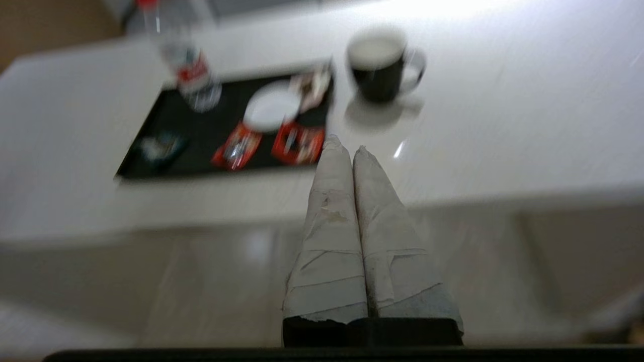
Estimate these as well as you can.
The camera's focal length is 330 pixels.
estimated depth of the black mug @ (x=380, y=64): 43.3 centimeters
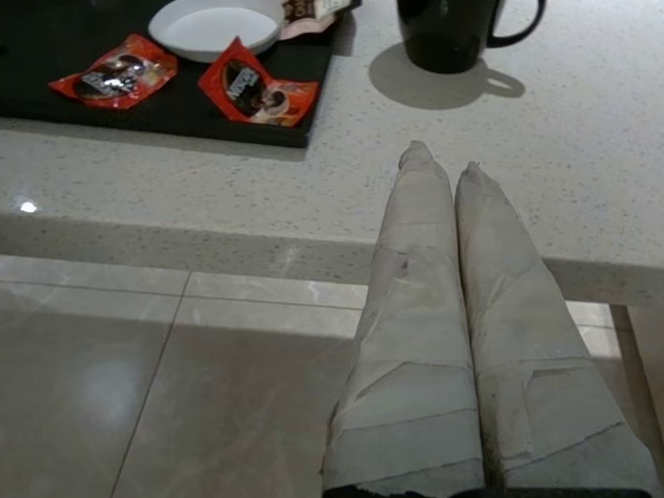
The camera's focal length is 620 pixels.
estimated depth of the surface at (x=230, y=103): 39.4 centimeters
